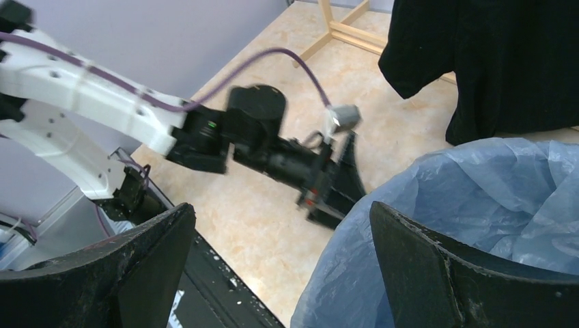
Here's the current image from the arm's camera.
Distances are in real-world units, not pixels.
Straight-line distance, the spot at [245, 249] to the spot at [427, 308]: 46.6 centimetres.
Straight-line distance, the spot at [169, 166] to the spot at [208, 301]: 35.7 centimetres.
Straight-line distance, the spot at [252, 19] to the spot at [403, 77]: 73.0 centimetres.
